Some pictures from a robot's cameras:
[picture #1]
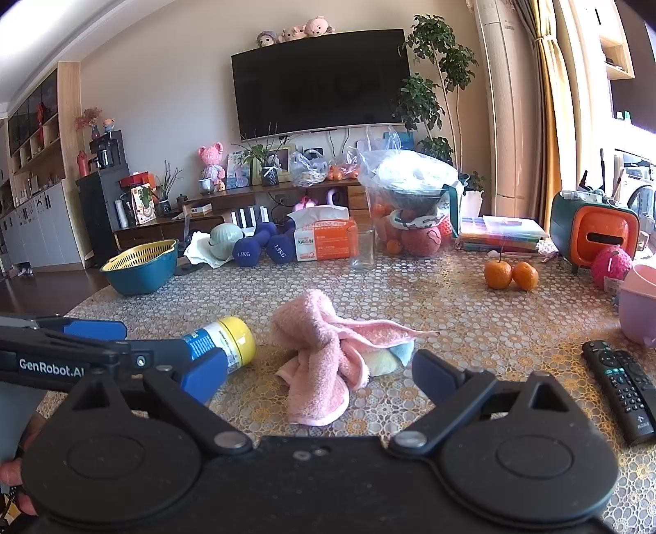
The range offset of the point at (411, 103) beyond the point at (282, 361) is 1.14m.
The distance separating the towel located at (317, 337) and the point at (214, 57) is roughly 2.39m.
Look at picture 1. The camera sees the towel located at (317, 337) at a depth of 0.29m.
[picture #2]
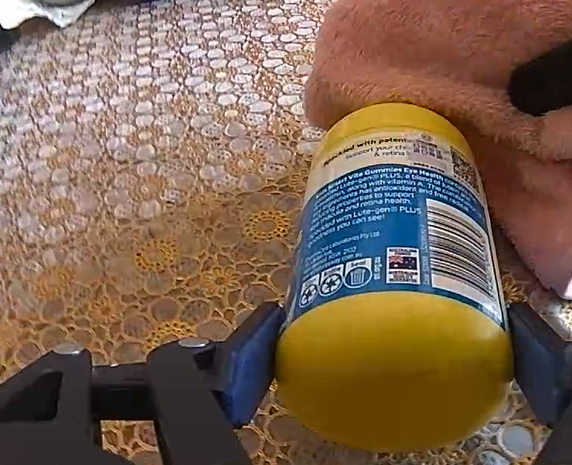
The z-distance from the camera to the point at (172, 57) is 0.37m.
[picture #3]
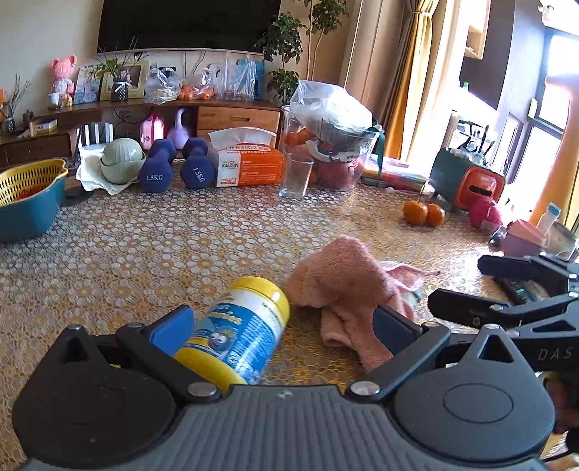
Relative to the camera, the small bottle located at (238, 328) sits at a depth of 0.19m.
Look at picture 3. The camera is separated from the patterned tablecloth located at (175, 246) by 0.34m.
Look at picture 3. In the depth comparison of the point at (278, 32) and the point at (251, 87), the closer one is the point at (278, 32).
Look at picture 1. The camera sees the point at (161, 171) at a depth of 2.24m.
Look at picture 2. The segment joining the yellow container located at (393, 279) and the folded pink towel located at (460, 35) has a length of 0.10m.
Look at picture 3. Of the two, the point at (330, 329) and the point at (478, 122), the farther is the point at (478, 122).
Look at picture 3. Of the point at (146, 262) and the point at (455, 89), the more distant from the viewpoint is the point at (455, 89).
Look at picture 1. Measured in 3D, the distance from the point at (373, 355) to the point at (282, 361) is 0.12m.
